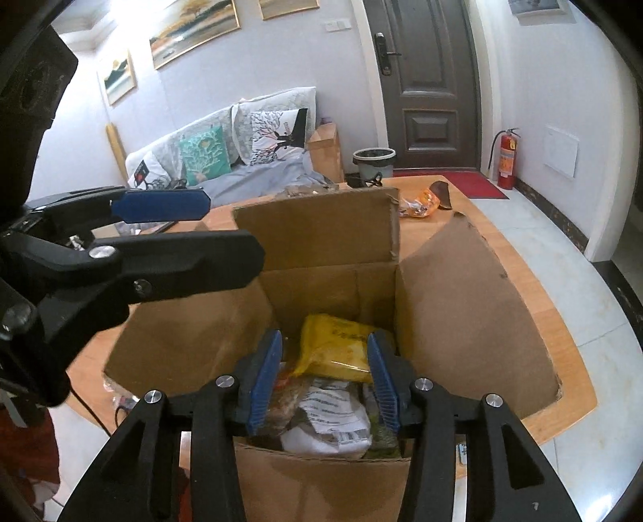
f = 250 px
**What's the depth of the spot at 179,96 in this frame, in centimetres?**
132.0

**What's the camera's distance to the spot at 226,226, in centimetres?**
59.7

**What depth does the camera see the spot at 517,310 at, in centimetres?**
8.8

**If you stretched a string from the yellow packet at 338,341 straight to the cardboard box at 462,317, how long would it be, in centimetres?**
11.0

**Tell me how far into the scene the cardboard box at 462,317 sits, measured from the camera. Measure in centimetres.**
11.8

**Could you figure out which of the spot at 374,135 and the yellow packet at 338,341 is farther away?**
spot at 374,135

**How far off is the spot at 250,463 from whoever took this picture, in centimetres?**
10.3

